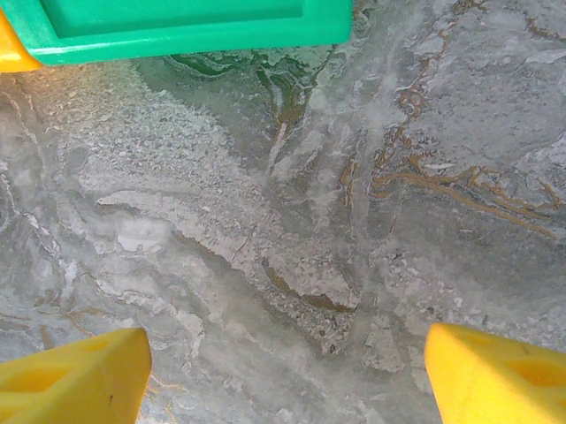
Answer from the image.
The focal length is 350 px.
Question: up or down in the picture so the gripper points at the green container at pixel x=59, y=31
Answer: up

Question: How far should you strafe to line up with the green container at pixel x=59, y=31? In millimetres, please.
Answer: 82 to the left

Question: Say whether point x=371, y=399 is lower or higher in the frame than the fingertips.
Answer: lower

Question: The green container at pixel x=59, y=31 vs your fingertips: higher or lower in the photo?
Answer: higher

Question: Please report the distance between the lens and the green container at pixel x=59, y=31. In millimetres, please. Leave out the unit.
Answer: 123

